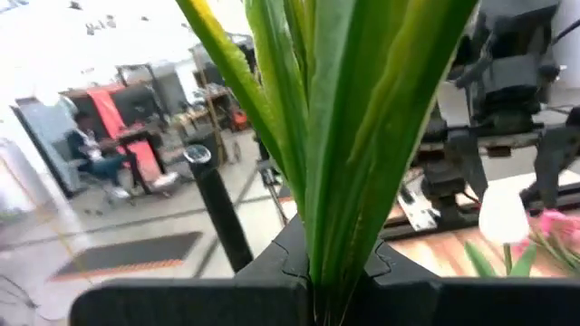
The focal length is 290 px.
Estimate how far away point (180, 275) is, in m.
2.245
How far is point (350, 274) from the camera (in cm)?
6.6
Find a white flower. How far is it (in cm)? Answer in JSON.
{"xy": [504, 226], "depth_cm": 24.7}
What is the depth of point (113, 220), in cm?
361.7
